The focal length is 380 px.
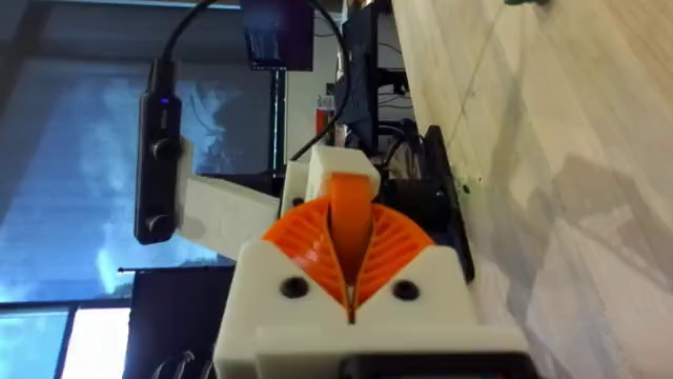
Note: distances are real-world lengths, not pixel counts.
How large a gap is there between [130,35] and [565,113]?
11.654 ft

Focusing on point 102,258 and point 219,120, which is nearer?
point 102,258

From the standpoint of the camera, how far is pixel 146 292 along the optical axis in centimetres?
187.6

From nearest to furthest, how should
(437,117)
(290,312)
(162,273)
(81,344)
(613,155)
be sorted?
1. (290,312)
2. (613,155)
3. (437,117)
4. (162,273)
5. (81,344)

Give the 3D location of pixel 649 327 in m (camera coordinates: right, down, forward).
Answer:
(0.162, 0.075, 0.201)

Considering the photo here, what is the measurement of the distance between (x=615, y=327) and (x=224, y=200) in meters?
0.270

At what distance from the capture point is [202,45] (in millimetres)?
3219

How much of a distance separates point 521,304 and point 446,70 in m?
0.286

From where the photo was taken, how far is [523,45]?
0.315 metres

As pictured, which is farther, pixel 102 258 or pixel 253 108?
pixel 253 108

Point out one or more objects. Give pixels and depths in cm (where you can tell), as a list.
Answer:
- white holder [321, 170]
- wooden counter [568, 158]: 26.2 cm

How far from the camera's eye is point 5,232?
8.048 feet

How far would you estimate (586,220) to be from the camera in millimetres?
245

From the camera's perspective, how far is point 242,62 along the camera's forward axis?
3165 millimetres

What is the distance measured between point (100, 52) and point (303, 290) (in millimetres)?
3564

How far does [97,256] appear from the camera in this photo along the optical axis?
8.041 ft

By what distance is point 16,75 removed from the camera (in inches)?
112.10

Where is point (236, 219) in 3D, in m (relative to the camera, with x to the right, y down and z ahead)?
(-0.081, 0.027, 0.297)
